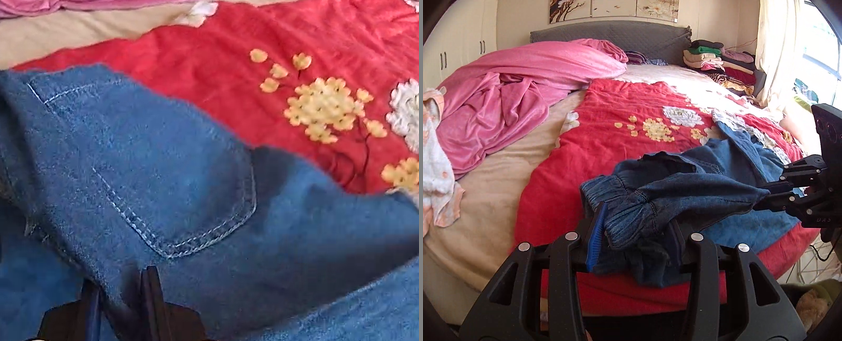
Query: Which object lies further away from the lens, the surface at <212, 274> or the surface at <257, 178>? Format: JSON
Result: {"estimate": "surface at <257, 178>"}
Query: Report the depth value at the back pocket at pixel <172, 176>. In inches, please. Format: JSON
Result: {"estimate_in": 6.6}
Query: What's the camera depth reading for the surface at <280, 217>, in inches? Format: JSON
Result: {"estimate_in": 6.7}
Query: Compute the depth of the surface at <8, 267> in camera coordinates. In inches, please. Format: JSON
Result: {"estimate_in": 6.4}
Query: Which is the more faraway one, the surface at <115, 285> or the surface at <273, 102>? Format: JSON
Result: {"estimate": "surface at <273, 102>"}
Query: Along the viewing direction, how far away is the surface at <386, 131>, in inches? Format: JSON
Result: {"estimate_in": 11.4}
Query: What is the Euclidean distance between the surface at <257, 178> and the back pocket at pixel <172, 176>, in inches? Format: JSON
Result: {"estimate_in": 1.8}
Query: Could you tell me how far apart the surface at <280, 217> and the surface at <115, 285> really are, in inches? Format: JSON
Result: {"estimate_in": 3.6}
